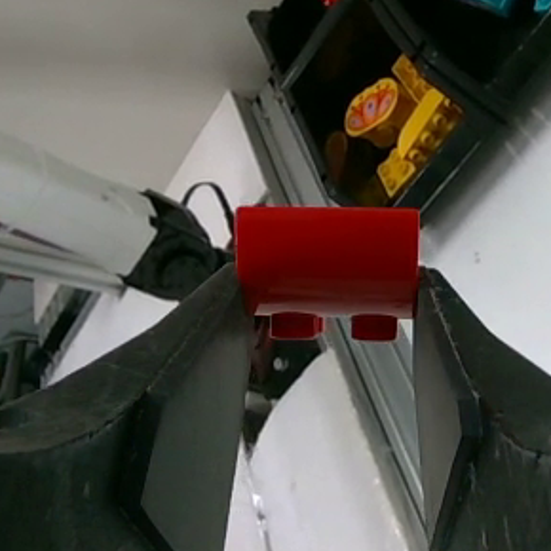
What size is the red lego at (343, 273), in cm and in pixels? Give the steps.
True size ~ 3.1 cm
Endpoints: (237, 272), (418, 275)
Apparent size = sqrt((418 - 237)**2 + (275 - 272)**2) = 181 px
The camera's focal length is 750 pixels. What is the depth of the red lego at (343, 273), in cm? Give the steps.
Depth = focal length * true size / apparent size = 750 * 3.1 / 181 = 12.8 cm
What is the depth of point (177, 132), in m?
0.90
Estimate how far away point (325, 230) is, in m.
0.13
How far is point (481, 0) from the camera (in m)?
0.53
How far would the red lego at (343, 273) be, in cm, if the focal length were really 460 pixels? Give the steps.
Depth = focal length * true size / apparent size = 460 * 3.1 / 181 = 7.9 cm
